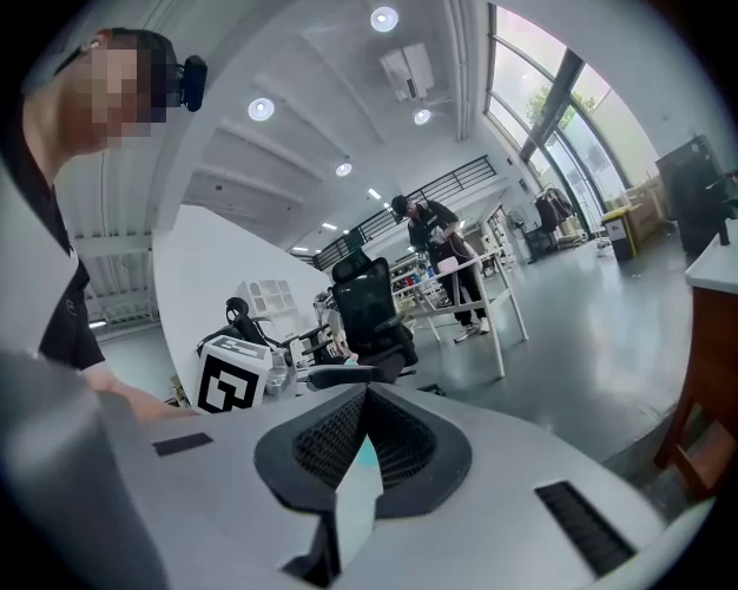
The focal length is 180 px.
nearest to cam (the point at <292, 297>|the point at <251, 209>)	the point at <292, 297>
camera depth of the point at <353, 176>	615 centimeters
the point at <516, 349> depth value	108 centimeters
the point at <230, 296> distance from lens	253 centimeters
estimated depth of the point at <237, 404>	12 centimeters
